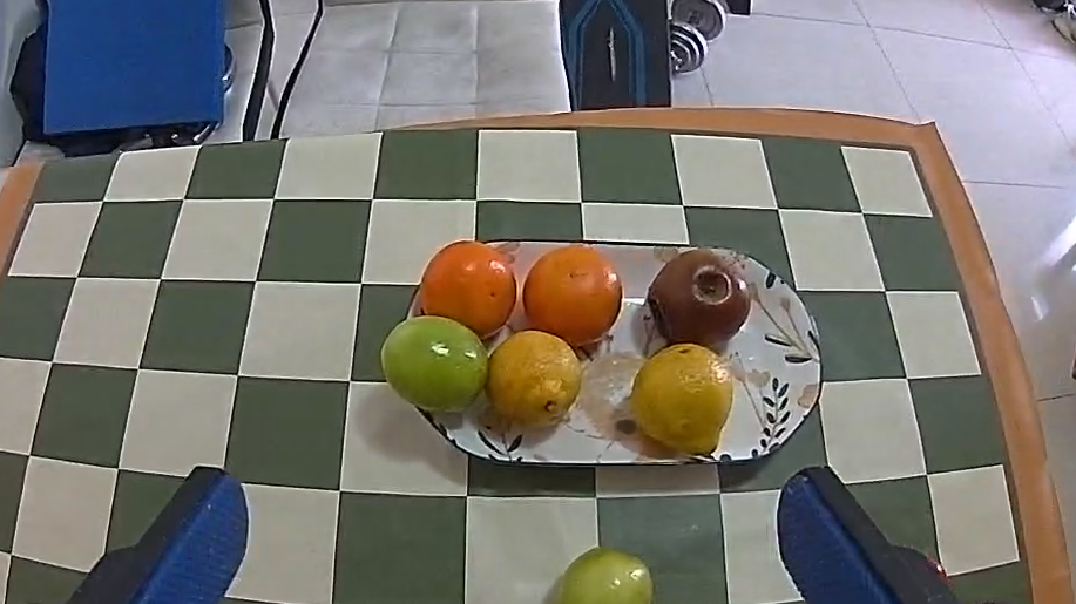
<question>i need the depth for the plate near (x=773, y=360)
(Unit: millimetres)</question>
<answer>479 mm</answer>
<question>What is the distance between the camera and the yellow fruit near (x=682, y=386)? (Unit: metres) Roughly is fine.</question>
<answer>0.41 m</answer>
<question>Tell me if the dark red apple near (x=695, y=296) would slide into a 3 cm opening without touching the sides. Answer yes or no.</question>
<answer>no</answer>
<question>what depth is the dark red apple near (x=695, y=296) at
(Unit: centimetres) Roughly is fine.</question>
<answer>45 cm</answer>
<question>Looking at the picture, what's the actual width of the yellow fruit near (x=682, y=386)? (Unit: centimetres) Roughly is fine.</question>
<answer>6 cm</answer>
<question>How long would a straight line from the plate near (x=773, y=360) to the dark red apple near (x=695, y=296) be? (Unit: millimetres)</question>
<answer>89 mm</answer>
